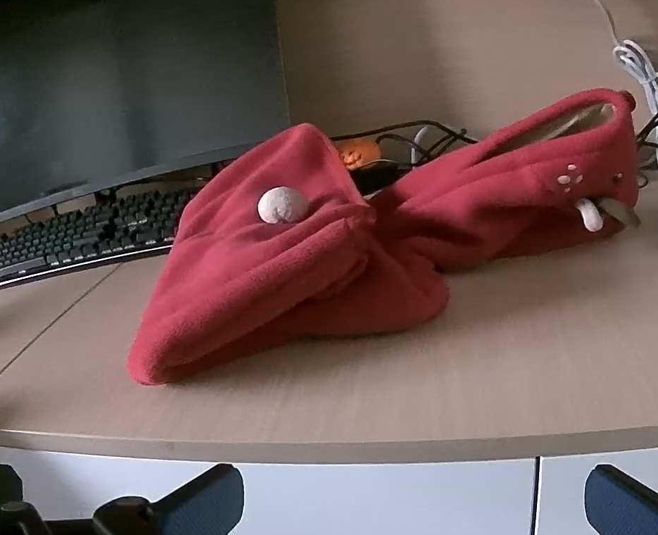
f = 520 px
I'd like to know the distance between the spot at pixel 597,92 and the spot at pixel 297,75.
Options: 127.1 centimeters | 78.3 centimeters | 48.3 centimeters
48.3 centimeters
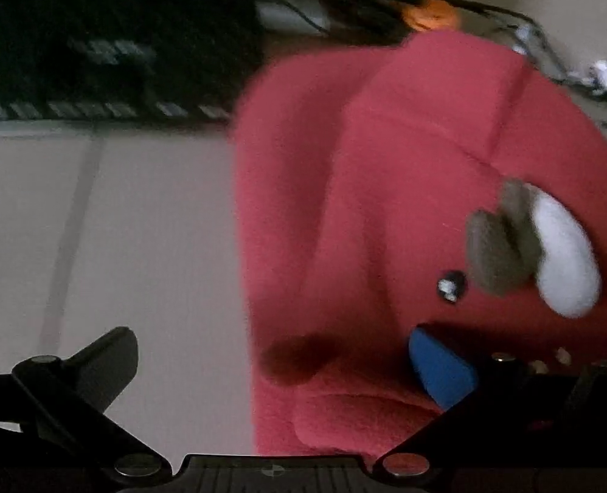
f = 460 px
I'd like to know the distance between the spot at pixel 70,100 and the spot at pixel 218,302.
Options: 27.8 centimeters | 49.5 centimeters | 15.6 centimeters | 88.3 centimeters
15.6 centimeters
